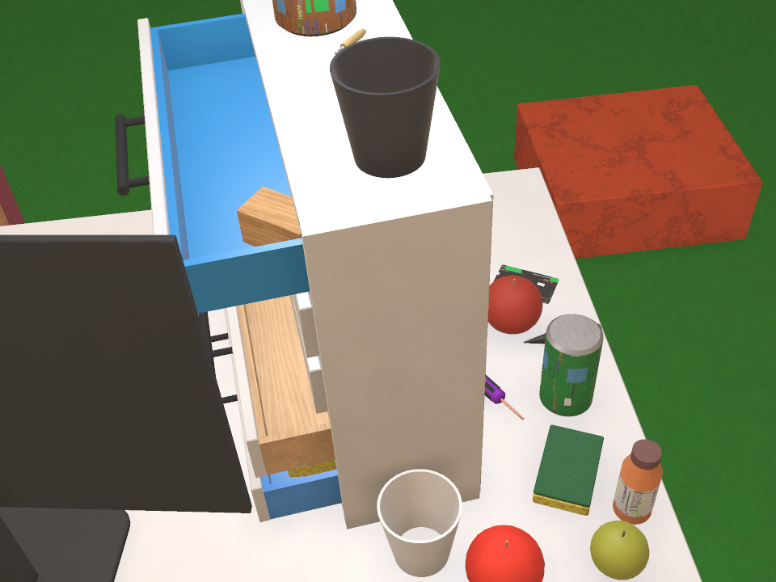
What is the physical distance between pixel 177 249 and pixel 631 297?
1.911 m

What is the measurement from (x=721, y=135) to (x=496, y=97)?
32.63 inches

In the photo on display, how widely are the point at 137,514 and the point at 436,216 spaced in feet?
1.829

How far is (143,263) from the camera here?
25.29 inches

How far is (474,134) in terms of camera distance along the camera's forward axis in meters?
2.935

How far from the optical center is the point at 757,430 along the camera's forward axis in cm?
205.6

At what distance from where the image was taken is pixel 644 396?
7.021ft

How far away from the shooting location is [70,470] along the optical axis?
2.742 ft

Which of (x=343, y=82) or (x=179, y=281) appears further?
(x=343, y=82)

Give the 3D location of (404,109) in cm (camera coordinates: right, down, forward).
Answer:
(1.3, -14.1, 70.2)

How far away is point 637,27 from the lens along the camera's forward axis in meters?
3.375

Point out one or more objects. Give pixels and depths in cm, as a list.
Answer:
- plug (352, 40): 91.3 cm
- sponge (568, 470): 103.1 cm

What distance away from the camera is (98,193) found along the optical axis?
9.206 ft

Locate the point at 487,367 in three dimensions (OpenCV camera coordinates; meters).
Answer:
(0.130, 0.100, 1.177)

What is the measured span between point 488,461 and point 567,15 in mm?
2765

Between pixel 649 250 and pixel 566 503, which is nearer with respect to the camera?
pixel 566 503

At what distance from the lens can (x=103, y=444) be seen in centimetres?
80.4

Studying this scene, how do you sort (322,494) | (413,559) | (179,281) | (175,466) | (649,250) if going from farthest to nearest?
(649,250), (322,494), (413,559), (175,466), (179,281)
